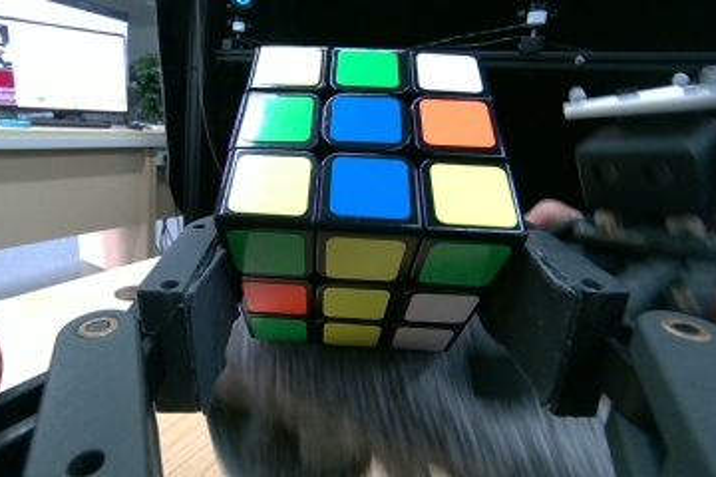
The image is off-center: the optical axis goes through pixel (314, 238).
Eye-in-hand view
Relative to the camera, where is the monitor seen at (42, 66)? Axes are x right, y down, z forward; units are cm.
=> (-117.2, -74.4, 185.0)
